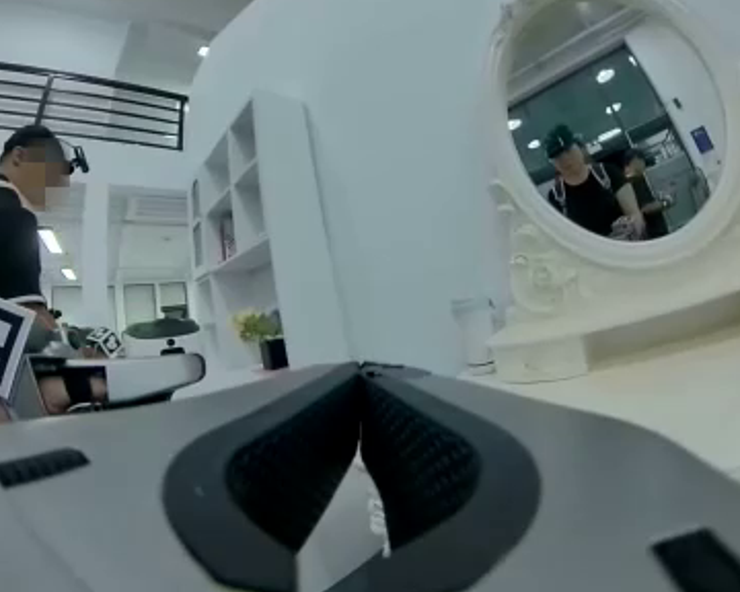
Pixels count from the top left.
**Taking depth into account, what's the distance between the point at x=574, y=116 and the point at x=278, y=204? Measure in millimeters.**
954 mm

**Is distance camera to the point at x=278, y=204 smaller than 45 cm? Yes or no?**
No

